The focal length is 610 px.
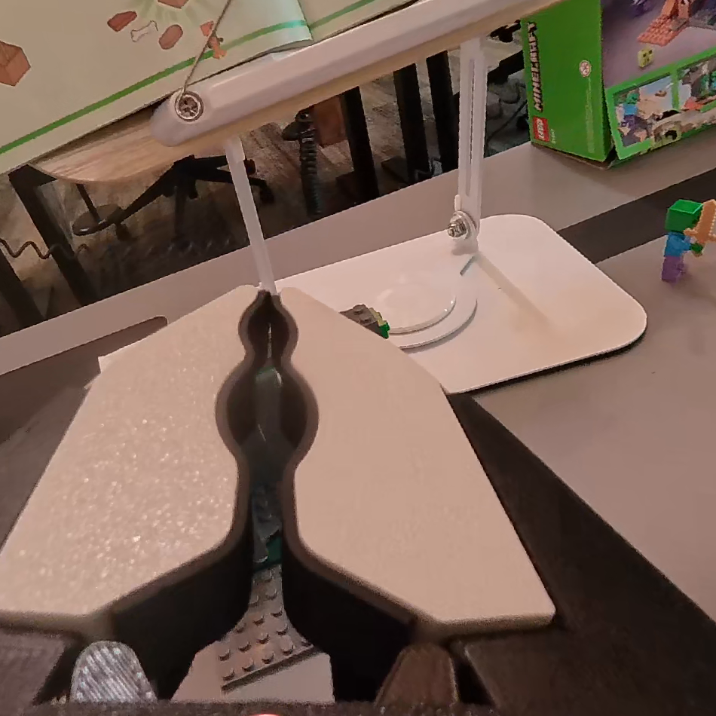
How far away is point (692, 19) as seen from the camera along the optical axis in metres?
0.450

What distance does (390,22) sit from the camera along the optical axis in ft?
0.835

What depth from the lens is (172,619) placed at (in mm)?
66

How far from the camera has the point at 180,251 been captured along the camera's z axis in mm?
2185

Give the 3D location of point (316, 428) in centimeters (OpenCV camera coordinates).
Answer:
(-0.7, 1.0, 8.9)

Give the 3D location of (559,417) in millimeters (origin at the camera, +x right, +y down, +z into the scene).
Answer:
(91, 27, 304)

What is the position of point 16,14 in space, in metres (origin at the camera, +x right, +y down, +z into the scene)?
(-0.133, -0.133, 0.213)

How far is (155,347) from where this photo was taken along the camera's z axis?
10.0 centimetres

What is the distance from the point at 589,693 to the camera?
62 millimetres

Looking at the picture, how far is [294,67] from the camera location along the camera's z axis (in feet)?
0.801

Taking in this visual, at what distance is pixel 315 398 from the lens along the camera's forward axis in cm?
9.4

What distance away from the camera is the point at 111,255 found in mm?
2292
